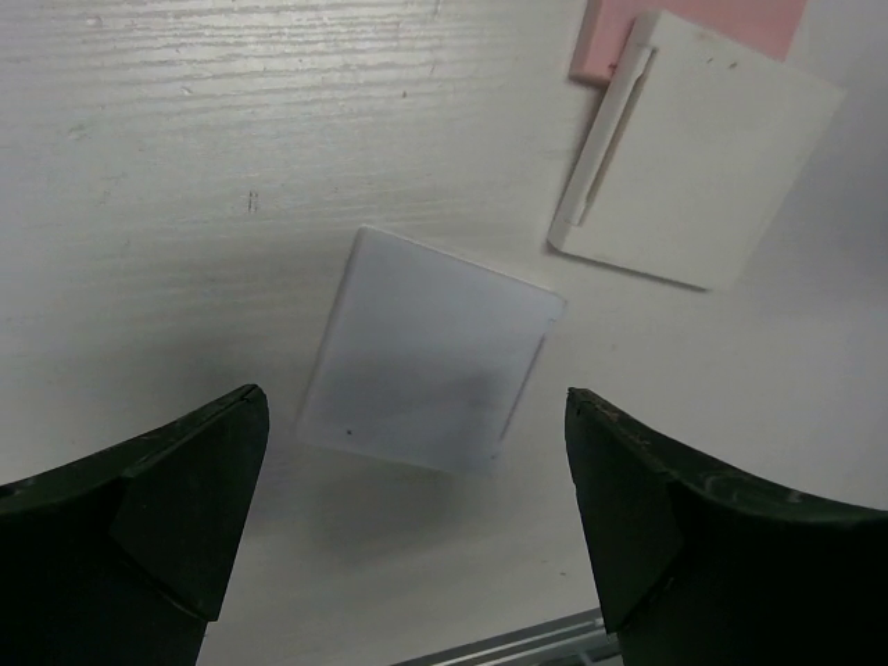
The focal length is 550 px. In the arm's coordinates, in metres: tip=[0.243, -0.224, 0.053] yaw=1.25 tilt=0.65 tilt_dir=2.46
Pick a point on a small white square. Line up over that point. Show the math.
Small white square: pixel (433, 340)
Spot straight below the gripper: (385, 351)
Gap right in the picture ≈ 0.017 m
Gap up in the picture ≈ 0.003 m
Picture right, in the arm's axes = (cos(yaw), sin(yaw)) = (cos(1.25), sin(1.25)) = (0.315, 0.949)
Picture up, in the arm's axes = (-sin(yaw), cos(yaw)) = (-0.949, 0.315)
Move = gap right × picture right + gap up × picture up = 0.017 × (0.315, 0.949) + 0.003 × (-0.949, 0.315) = (0.003, 0.017) m
Target = tip + move = (0.243, -0.224) + (0.003, 0.017) = (0.246, -0.207) m
Length of the move = √(0.003² + 0.017²) = 0.017 m
Lined up before moving (within 0.02 m)? 0.017 < 0.02, so yes
